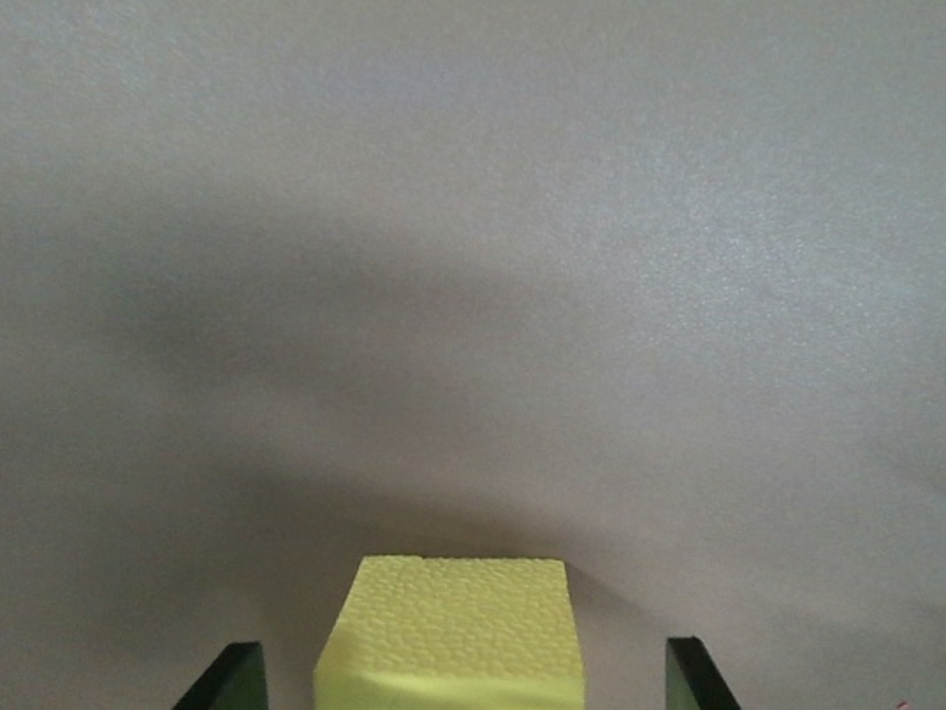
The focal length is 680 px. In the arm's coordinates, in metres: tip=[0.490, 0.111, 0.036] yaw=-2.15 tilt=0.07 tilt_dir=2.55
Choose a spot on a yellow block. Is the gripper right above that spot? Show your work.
Yellow block: pixel (447, 681)
Where the gripper would land: (467, 651)
Gap right in the picture ≈ -0.004 m
Gap up in the picture ≈ 0.002 m
Picture right, in the arm's axes = (cos(yaw), sin(yaw)) = (cos(-2.15), sin(-2.15)) = (-0.547, -0.837)
Picture up, in the arm's axes = (-sin(yaw), cos(yaw)) = (0.837, -0.547)
Move = gap right × picture right + gap up × picture up = -0.004 × (-0.547, -0.837) + 0.002 × (0.837, -0.547) = (0.004, 0.002) m
Target = tip + move = (0.490, 0.111) + (0.004, 0.002) = (0.494, 0.113) m
Length of the move = √(0.004² + 0.002²) = 0.004 m
Lined up (within 0.02 m)? 0.004 < 0.02, so yes
